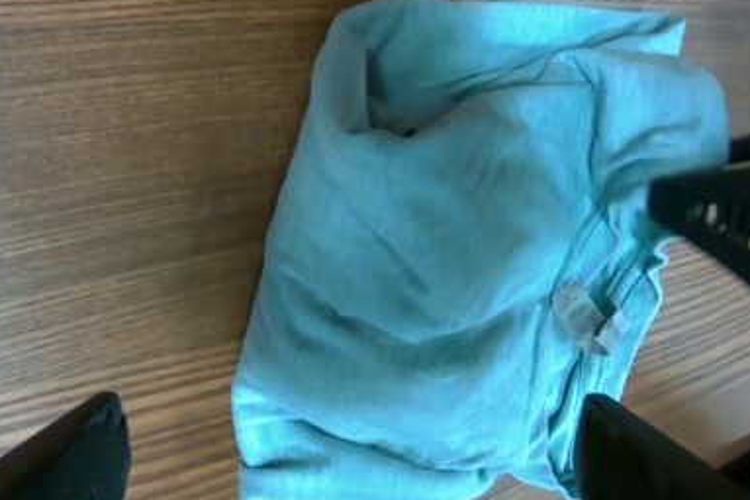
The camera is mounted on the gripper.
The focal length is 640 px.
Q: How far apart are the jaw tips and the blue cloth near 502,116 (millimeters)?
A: Approx. 162 millimeters.
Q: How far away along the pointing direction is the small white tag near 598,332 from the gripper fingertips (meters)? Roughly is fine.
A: Approx. 0.15 meters.
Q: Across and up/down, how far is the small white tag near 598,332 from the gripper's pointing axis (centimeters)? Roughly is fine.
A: 10 centimeters to the right; 10 centimeters down.
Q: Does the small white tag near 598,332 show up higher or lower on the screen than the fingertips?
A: Higher.
